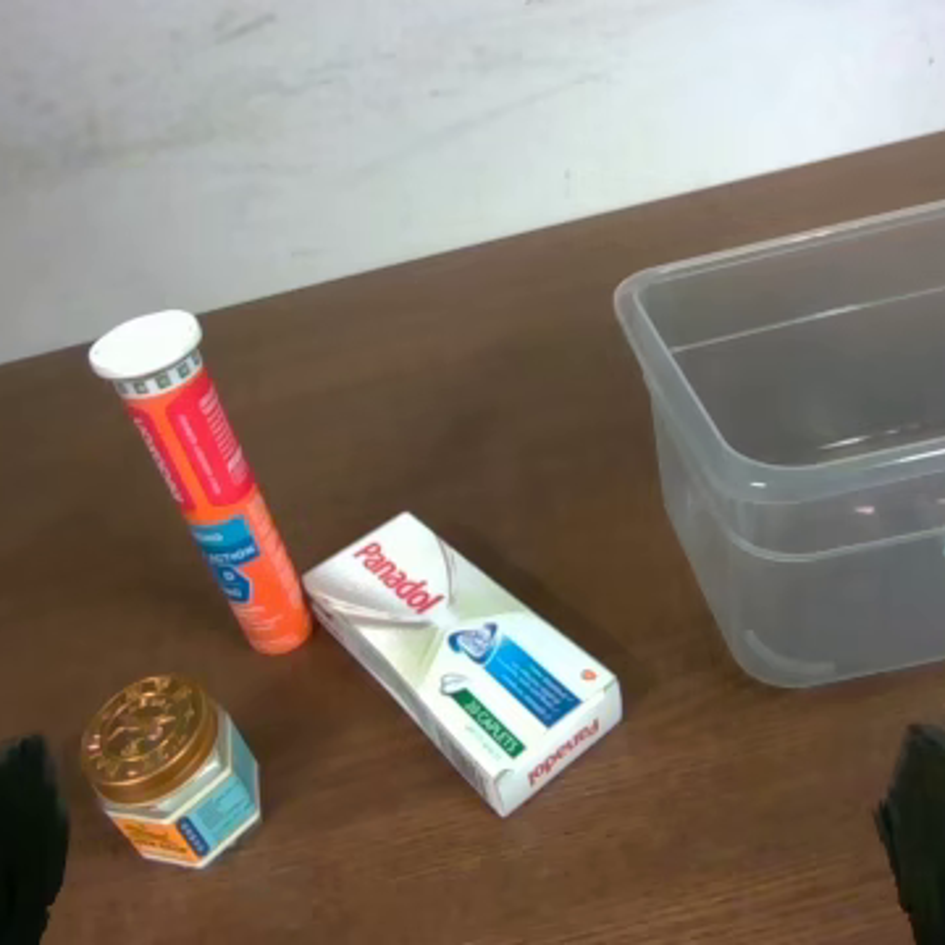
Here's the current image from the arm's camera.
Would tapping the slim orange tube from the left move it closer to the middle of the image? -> Yes
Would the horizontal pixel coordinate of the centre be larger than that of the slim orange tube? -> Yes
